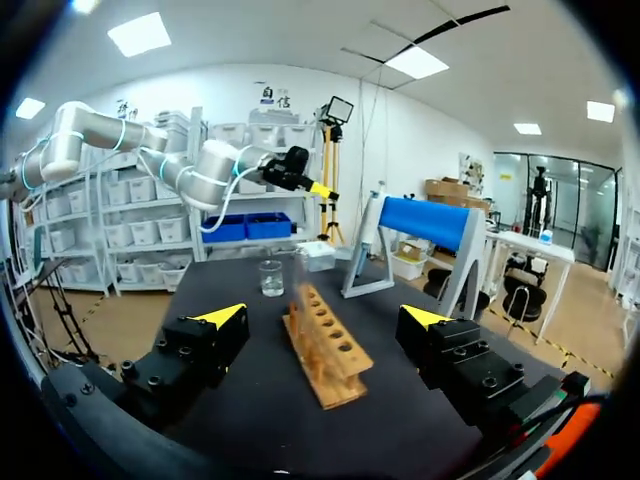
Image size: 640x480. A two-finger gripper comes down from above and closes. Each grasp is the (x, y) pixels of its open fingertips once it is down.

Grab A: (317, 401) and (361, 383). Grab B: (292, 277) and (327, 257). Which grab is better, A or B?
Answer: B

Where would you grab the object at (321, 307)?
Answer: [[286, 274], [312, 270]]

